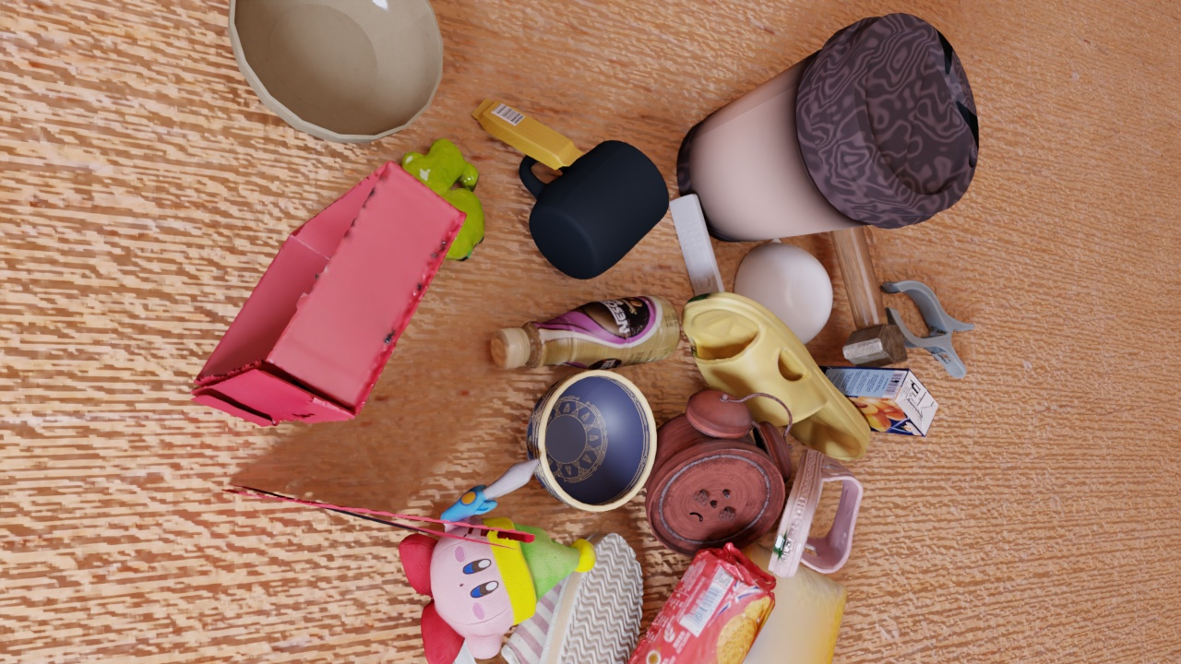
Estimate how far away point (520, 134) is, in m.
0.69
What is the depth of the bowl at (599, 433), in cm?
70.0
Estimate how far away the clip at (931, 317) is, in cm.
100.2
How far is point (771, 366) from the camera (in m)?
0.76
